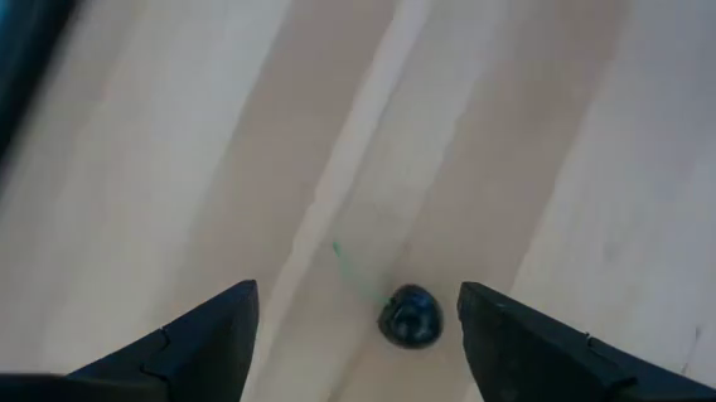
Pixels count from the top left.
Operator: From the wrist camera view, is the small dark berry @ (412, 316) on the gripper's left side?
Robot: No
Operator: Estimate the camera's range to the small dark berry @ (412, 316). In centimetres, please.
Robot: 16.5 cm
